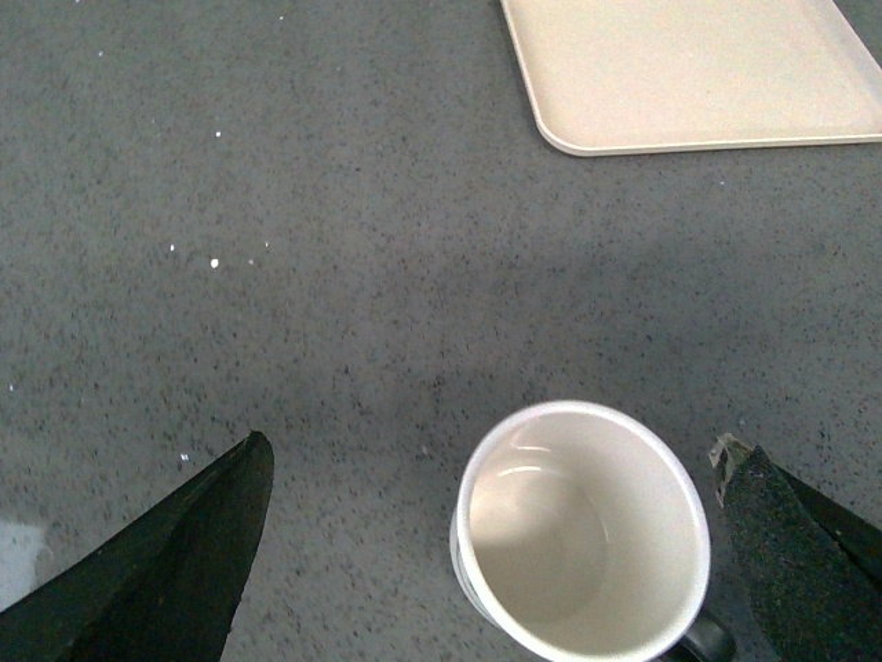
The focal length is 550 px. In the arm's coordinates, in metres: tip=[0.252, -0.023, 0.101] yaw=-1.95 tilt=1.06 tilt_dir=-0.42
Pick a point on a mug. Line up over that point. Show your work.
Mug: pixel (580, 541)
Where the gripper would land: (421, 582)
Gap right in the image: about 0.077 m
Gap up in the image: about 0.019 m
Image right, in the arm's axes = (cos(yaw), sin(yaw)) = (cos(-1.95), sin(-1.95)) = (-0.370, -0.929)
Image up, in the arm's axes = (-sin(yaw), cos(yaw)) = (0.929, -0.370)
Move = gap right * image right + gap up * image up = 0.077 * (-0.370, -0.929) + 0.019 * (0.929, -0.370) = (-0.011, -0.079) m
Target = tip + move = (0.252, -0.023) + (-0.011, -0.079) = (0.241, -0.102) m
Length of the move = sqrt((-0.011)^2 + (-0.079)^2) = 0.080 m
Lined up before the move (within 0.02 m)? 0.080 >= 0.02, so no
